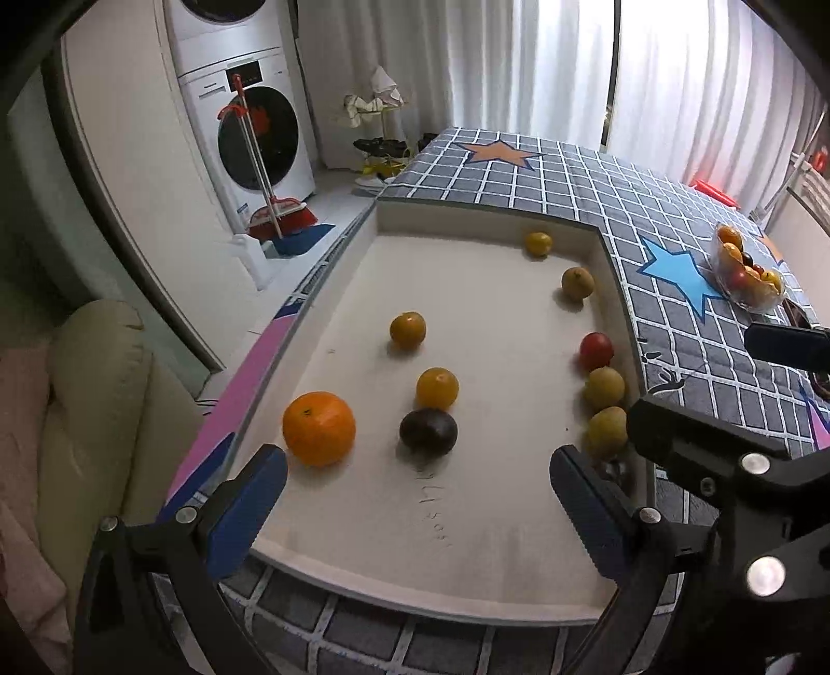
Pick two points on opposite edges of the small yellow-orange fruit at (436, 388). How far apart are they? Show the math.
True size ≈ 2.3 cm
Opposite edges: (416, 385), (458, 392)
Apparent size = √((458 - 416)² + (392 - 385)²) = 43 px
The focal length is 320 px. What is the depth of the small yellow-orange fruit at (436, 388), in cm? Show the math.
Depth = focal length × true size / apparent size = 320 × 2.3 / 43 = 17.1 cm
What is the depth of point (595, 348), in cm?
18.0
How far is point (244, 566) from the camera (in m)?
0.126
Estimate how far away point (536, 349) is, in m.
0.203
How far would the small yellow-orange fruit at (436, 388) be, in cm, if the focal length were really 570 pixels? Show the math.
Depth = focal length × true size / apparent size = 570 × 2.3 / 43 = 30.5 cm
